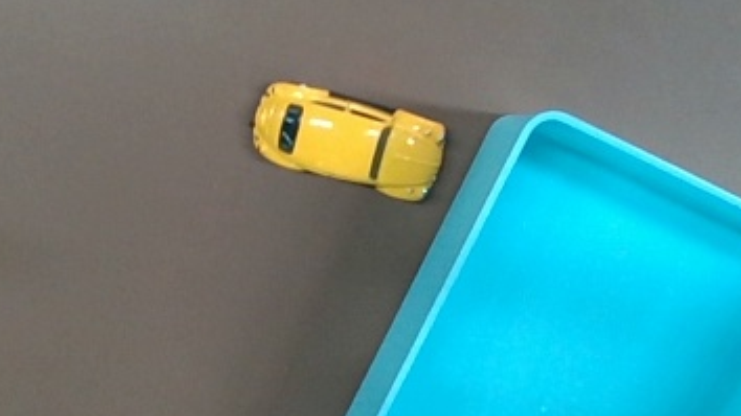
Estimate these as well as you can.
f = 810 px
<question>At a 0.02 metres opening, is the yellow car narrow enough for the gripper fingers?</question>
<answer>No</answer>
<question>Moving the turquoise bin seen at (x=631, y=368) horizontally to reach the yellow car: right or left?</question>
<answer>left</answer>
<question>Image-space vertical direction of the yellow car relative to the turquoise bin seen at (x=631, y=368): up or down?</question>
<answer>up</answer>
